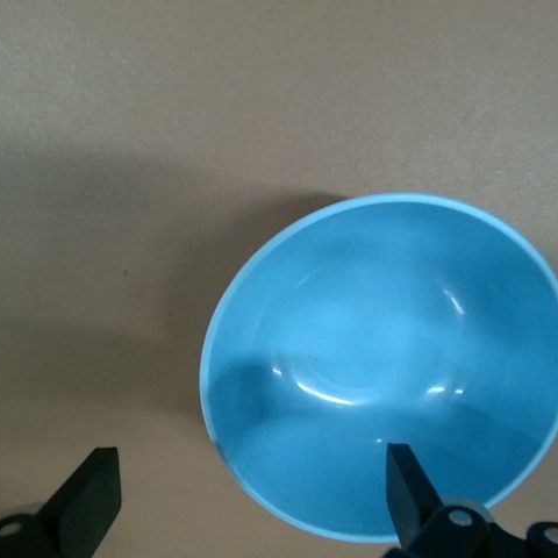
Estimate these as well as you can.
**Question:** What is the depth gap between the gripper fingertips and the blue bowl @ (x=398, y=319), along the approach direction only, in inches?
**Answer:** 1.8 inches from the fingertips.

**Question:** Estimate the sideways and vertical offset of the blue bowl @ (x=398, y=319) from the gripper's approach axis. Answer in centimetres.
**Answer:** Move 6.3 centimetres right and 4.2 centimetres up.

